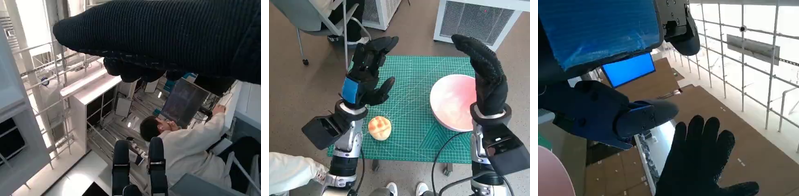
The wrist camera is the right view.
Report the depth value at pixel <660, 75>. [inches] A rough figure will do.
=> 167 in
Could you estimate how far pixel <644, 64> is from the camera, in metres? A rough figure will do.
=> 1.47 m
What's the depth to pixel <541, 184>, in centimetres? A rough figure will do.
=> 35 cm
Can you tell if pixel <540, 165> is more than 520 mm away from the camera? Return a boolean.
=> false
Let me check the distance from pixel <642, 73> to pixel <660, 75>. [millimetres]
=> 2753 mm
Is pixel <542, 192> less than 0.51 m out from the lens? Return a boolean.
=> true
